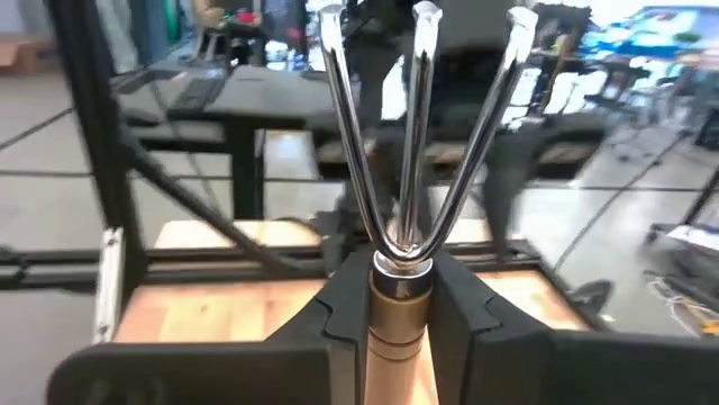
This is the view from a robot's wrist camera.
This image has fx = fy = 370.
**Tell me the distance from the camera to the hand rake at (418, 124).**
Around 0.08 m

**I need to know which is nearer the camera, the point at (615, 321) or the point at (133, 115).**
The point at (133, 115)

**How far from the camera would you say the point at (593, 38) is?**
Around 4.48 m

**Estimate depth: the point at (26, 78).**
Around 4.13 m

